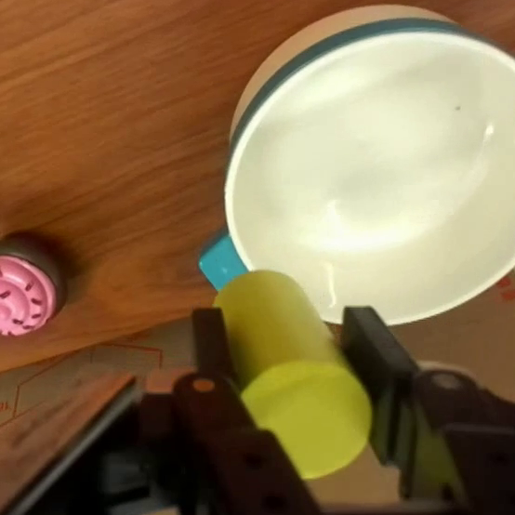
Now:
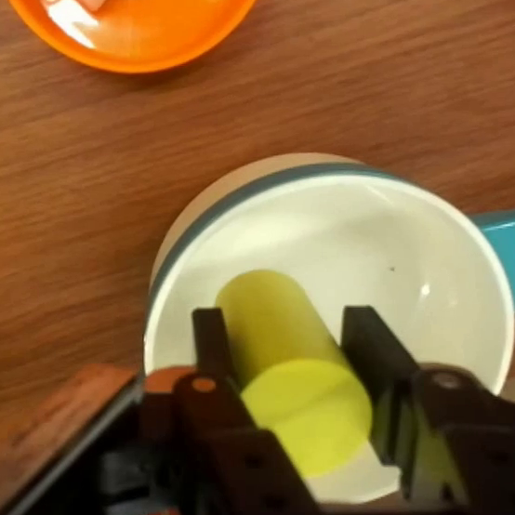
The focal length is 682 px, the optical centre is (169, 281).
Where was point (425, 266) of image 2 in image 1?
[487, 106]
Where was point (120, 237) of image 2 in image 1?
[200, 101]
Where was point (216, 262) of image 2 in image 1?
[288, 118]
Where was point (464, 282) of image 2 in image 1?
out of view
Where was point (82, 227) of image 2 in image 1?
[165, 95]
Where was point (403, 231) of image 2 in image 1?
[466, 73]
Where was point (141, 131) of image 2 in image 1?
[212, 0]
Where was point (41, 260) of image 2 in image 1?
[132, 128]
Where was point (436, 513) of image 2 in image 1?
on the gripper
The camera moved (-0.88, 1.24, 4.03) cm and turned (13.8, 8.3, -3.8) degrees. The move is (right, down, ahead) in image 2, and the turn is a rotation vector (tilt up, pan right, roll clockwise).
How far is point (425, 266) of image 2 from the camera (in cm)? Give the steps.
In image 1: (487, 106)
Lens distortion: small
Without the rotation = (487, 106) rotated by (-13.8, -8.3, 3.8) degrees = (371, 295)
Shift in x = 371 - 425 = -54 px
Pixels from centre = 371 - 169 = 202 px
Depth = (focal length * move right - pixels from centre * move ahead) / shift = (682 * (-0.88) - 202 * 4.03) / (-54) = (-600.16 - 814.06) / (-54) = -1414.22 / (-54) = 26.2 cm
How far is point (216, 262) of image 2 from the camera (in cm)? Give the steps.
In image 1: (288, 118)
Lens distortion: small
Without the rotation = (288, 118) rotated by (-13.8, -8.3, 3.8) degrees = (191, 291)
Shift in y = 291 - 262 = 29 px
Pixels from centre = 291 - 281 = 10 px
Depth = (focal length * move down - pixels from centre * move ahead) / shift = (682 * 1.24 - 10 * 4.03) / 29 = (845.68 - 40.3) / 29 = 805.38 / 29 = 27.8 cm
